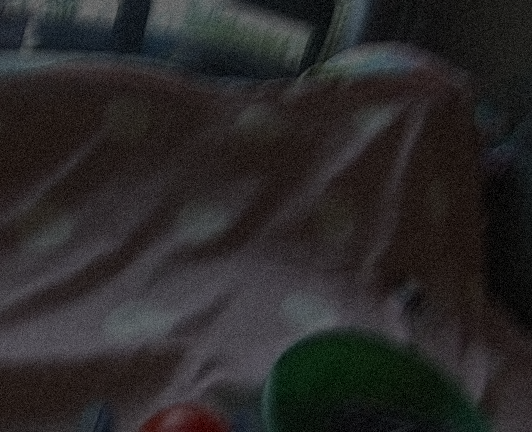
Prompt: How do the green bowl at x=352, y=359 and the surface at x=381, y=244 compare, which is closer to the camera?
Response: That's the green bowl at x=352, y=359.

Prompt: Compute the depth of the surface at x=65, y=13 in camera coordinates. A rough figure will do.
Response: 42 inches.

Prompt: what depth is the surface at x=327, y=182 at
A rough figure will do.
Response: Close to 25 inches.

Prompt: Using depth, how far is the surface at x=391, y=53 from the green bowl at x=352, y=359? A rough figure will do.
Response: Somewhere around 26 inches.

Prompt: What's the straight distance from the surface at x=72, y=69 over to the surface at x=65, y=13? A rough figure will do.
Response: About 29 inches, straight-line.

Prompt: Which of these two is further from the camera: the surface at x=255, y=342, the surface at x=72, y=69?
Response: The more distant is the surface at x=72, y=69.

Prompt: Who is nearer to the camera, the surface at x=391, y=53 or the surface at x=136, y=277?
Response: The surface at x=136, y=277, I think.

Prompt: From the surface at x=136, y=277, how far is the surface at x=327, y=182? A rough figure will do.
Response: Just about 13 inches.

